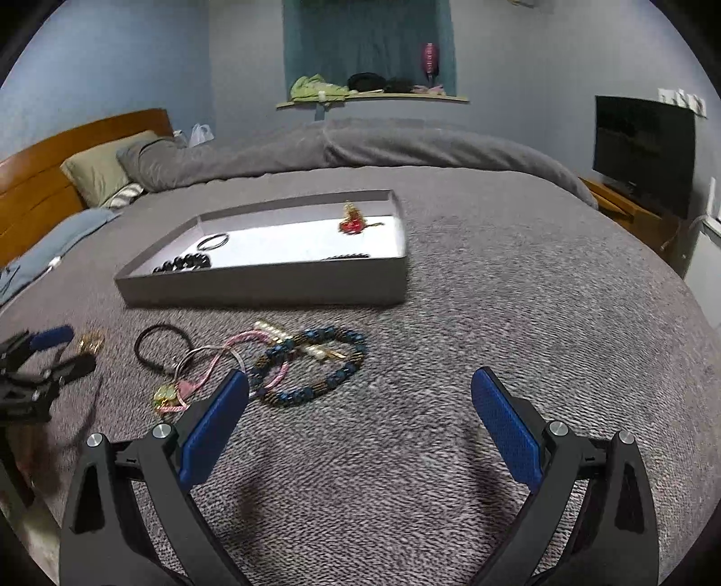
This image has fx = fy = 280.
the spot at pixel column 349, row 121-the spot at pixel column 477, row 81 closer to camera ... The spot at pixel column 349, row 121.
the spot at pixel column 512, row 463-the spot at pixel column 354, row 472 closer to camera ... The spot at pixel column 512, row 463.
the spot at pixel column 436, row 323-the spot at pixel column 493, row 477 closer to camera ... The spot at pixel column 493, row 477.
est. distance the spot at pixel column 493, row 477 to the spot at pixel column 575, row 425 ... 6.1 cm.
the spot at pixel column 575, row 425 depth (from camera) ... 10.8 cm.
distance from the spot at pixel column 436, row 323 to the spot at pixel column 477, row 81 ... 247.2 cm.
the spot at pixel column 349, row 121 ↔ the spot at pixel column 354, row 472 distance ... 138.2 cm.
